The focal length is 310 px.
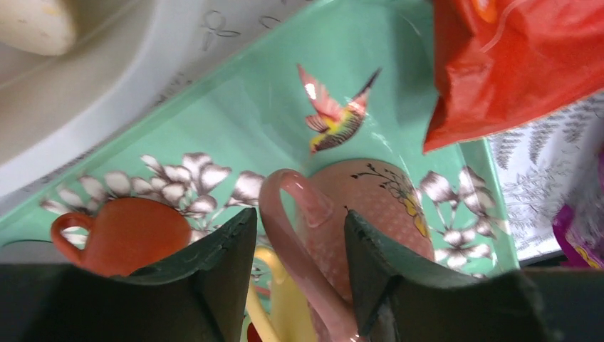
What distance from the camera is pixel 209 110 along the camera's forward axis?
0.159m

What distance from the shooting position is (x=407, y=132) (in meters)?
0.172

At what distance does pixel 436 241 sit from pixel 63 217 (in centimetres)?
27.3

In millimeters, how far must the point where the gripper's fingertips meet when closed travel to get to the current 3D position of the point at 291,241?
25

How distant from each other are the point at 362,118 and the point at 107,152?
14.6cm

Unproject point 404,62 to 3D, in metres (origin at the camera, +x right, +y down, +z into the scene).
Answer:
(0.048, -0.053, 0.144)

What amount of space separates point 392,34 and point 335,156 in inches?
2.86

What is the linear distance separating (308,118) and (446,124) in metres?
0.069

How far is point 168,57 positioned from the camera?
6.4 cm

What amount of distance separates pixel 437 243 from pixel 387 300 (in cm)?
20.2

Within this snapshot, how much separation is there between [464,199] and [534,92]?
10.1cm

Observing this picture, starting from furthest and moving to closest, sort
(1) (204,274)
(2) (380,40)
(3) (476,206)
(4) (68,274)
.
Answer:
1. (3) (476,206)
2. (2) (380,40)
3. (1) (204,274)
4. (4) (68,274)

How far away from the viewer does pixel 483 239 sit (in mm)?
248

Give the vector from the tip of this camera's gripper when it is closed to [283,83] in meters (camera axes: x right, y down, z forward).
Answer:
(-0.008, -0.063, 0.001)

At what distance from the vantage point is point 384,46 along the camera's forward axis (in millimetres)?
139

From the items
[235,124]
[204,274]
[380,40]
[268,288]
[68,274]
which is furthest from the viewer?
[268,288]

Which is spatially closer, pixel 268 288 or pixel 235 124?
pixel 235 124

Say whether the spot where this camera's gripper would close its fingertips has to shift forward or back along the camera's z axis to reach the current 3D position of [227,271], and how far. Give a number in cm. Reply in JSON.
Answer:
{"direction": "back", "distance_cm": 5.8}

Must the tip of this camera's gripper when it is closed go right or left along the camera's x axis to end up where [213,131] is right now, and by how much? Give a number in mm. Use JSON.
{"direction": "left", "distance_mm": 47}

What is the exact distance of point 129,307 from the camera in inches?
1.84

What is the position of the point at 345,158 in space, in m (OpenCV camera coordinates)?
(0.025, -0.009, 0.184)

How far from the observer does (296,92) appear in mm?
153

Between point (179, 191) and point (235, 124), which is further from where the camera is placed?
point (179, 191)

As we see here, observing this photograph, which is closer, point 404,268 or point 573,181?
point 404,268

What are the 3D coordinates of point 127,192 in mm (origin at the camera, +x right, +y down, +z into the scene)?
(-115, 12, 200)

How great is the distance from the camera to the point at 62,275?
0.112ft

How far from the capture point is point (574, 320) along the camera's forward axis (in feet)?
0.100
